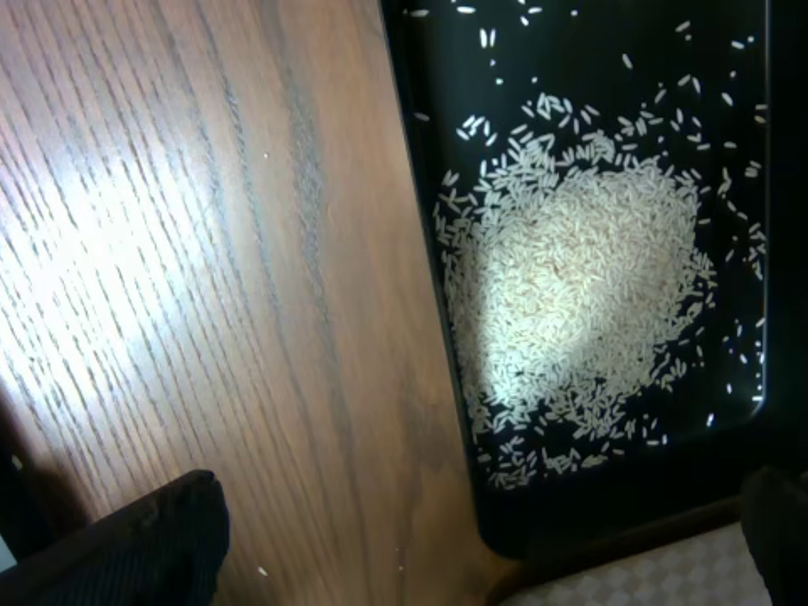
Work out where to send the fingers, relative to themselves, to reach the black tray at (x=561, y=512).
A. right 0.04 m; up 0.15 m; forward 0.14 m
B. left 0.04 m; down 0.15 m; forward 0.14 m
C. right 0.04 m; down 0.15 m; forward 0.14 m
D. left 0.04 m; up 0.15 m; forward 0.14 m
C
